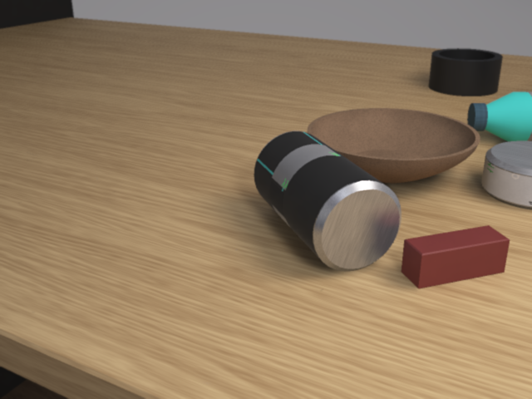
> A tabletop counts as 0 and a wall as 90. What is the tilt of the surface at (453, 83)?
around 90 deg
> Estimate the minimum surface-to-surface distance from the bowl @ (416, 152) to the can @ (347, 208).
around 14 millimetres
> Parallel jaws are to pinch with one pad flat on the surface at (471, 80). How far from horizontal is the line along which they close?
around 0 deg
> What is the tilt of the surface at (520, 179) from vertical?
around 0 deg
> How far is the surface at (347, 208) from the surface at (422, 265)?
around 60 millimetres
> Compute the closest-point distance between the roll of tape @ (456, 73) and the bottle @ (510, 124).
around 164 millimetres
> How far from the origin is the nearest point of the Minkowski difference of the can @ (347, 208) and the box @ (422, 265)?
around 10 millimetres
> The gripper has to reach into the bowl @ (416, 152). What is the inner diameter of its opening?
around 149 millimetres
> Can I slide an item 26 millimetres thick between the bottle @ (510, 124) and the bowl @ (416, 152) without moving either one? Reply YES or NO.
YES
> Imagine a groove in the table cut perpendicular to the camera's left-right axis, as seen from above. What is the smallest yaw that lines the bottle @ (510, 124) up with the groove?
around 87 deg
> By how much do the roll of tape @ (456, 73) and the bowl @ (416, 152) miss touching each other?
around 241 millimetres
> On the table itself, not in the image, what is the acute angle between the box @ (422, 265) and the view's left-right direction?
around 18 deg
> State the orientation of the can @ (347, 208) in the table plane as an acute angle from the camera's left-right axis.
around 69 deg
